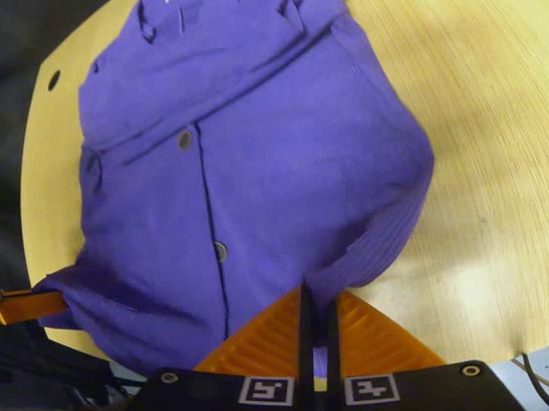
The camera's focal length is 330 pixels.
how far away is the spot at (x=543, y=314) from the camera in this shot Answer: 163 millimetres
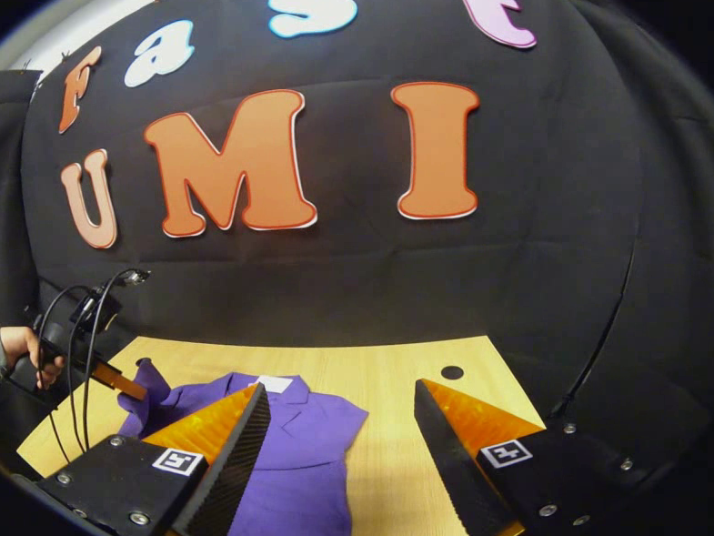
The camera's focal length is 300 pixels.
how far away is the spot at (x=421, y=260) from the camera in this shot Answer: 609 millimetres
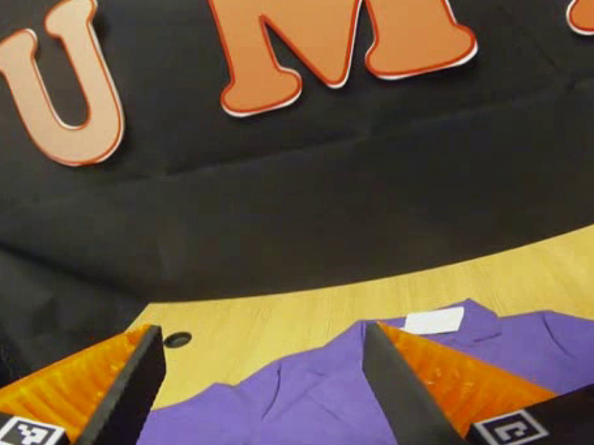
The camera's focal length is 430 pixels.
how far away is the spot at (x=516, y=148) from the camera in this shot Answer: 566 millimetres
